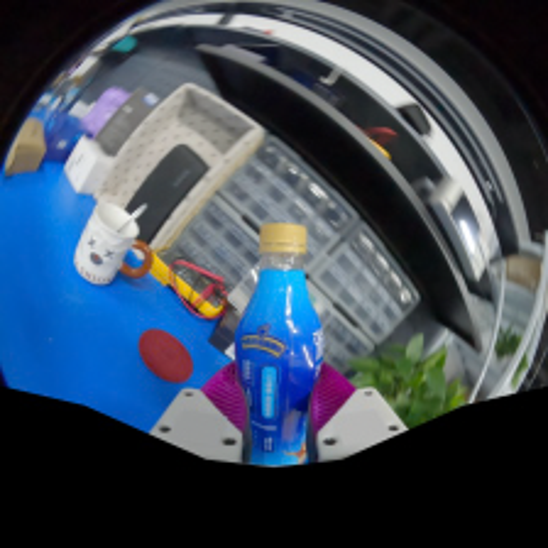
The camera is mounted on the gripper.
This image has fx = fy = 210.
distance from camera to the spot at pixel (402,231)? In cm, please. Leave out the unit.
44.0
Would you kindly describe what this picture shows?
A wide-angle view shows a gripper at a blue bottle with a gold cap, with a white mug, a red disc, a basket and clear drawers on or around a blue surface.
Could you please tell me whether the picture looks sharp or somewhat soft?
Somewhat soft and blurry
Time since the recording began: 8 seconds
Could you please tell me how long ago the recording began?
8 seconds ago
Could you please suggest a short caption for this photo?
Gripper with a blue bottle at a cluttered desk
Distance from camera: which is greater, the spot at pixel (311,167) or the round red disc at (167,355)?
spot at pixel (311,167)
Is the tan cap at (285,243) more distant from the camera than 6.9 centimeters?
Yes.
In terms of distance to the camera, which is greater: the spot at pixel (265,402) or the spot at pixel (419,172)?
spot at pixel (419,172)
